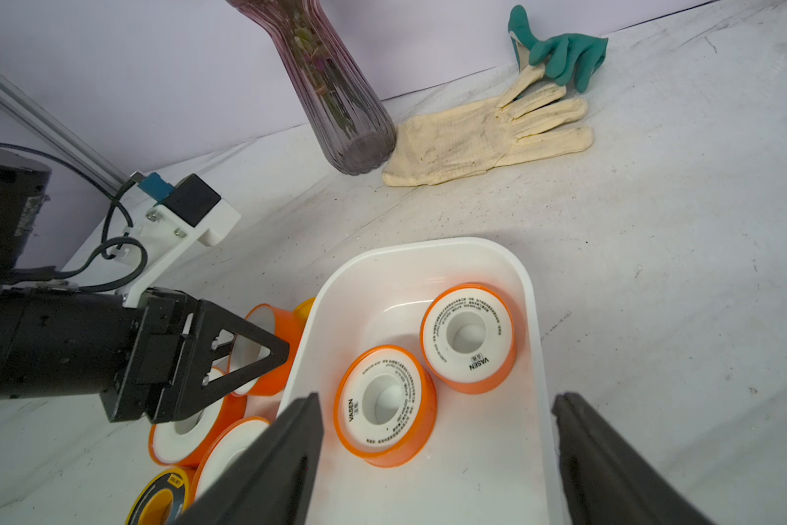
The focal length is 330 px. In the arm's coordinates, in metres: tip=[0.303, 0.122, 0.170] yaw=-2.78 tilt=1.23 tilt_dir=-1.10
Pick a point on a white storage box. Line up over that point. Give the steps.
White storage box: pixel (482, 475)
Spot straight below the gripper: (511, 489)
Error right in the image ≈ -0.017 m
Error up in the image ≈ 0.008 m
Image right, in the arm's axes = (cos(yaw), sin(yaw)) = (cos(-2.78), sin(-2.78)) = (-0.935, -0.354)
Image up, in the arm's axes = (-sin(yaw), cos(yaw)) = (0.354, -0.935)
Move = error right * image right + error up * image up = -0.017 * (-0.935, -0.354) + 0.008 * (0.354, -0.935) = (0.019, -0.001) m
Goal = tip + move = (0.303, 0.122) + (0.019, -0.001) = (0.322, 0.121) m
Distance to move = sqrt(0.019^2 + (-0.001)^2) = 0.019 m
Lined up before the move (within 0.02 m)? 0.019 < 0.02, so yes
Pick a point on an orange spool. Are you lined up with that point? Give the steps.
Orange spool: pixel (384, 399)
Spot straight below the gripper: (511, 489)
Error right in the image ≈ -0.084 m
Error up in the image ≈ 0.051 m
Image right, in the arm's axes = (cos(yaw), sin(yaw)) = (cos(-2.78), sin(-2.78)) = (-0.935, -0.354)
Image up, in the arm's axes = (-sin(yaw), cos(yaw)) = (0.354, -0.935)
Move = error right * image right + error up * image up = -0.084 * (-0.935, -0.354) + 0.051 * (0.354, -0.935) = (0.097, -0.018) m
Goal = tip + move = (0.303, 0.122) + (0.097, -0.018) = (0.400, 0.104) m
Distance to move = sqrt(0.097^2 + (-0.018)^2) = 0.099 m
Lined up (within 0.02 m)? 0.099 >= 0.02, so no
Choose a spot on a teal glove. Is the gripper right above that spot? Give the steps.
Teal glove: pixel (579, 52)
Spot straight below the gripper: (511, 489)
Error right in the image ≈ 0.147 m
Error up in the image ≈ 0.375 m
Image right, in the arm's axes = (cos(yaw), sin(yaw)) = (cos(-2.78), sin(-2.78)) = (-0.935, -0.354)
Image up, in the arm's axes = (-sin(yaw), cos(yaw)) = (0.354, -0.935)
Move = error right * image right + error up * image up = 0.147 * (-0.935, -0.354) + 0.375 * (0.354, -0.935) = (-0.005, -0.403) m
Goal = tip + move = (0.303, 0.122) + (-0.005, -0.403) = (0.298, -0.281) m
Distance to move = sqrt((-0.005)^2 + (-0.403)^2) = 0.403 m
Lined up (within 0.02 m)? 0.403 >= 0.02, so no
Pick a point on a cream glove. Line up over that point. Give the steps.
Cream glove: pixel (472, 138)
Spot straight below the gripper: (511, 489)
Error right in the image ≈ 0.006 m (measured parallel to the ground, though from here the point appears left of the landing spot)
Error up in the image ≈ 0.325 m
Image right, in the arm's axes = (cos(yaw), sin(yaw)) = (cos(-2.78), sin(-2.78)) = (-0.935, -0.354)
Image up, in the arm's axes = (-sin(yaw), cos(yaw)) = (0.354, -0.935)
Move = error right * image right + error up * image up = 0.006 * (-0.935, -0.354) + 0.325 * (0.354, -0.935) = (0.109, -0.306) m
Goal = tip + move = (0.303, 0.122) + (0.109, -0.306) = (0.412, -0.184) m
Distance to move = sqrt(0.109^2 + (-0.306)^2) = 0.325 m
Lined up before the move (within 0.02 m)? 0.325 >= 0.02, so no
